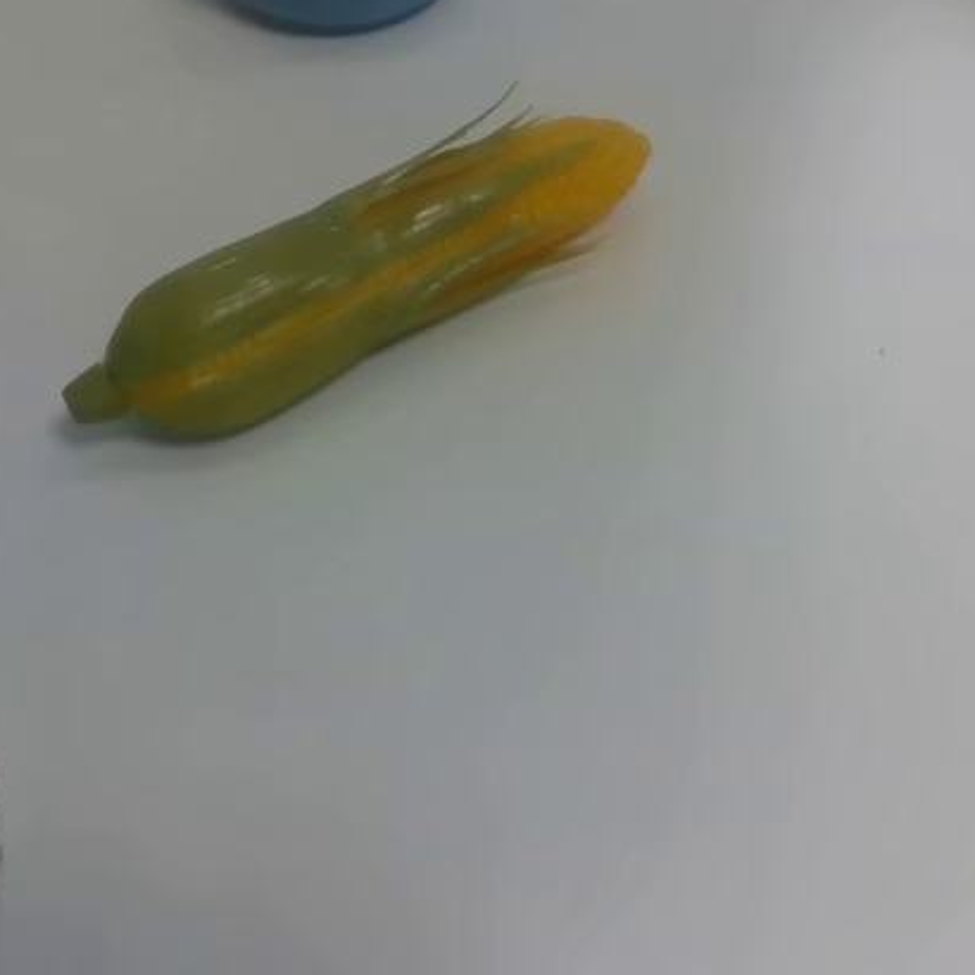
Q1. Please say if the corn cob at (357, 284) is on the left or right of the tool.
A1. left

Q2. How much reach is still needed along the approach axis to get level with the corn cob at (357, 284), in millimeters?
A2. 314

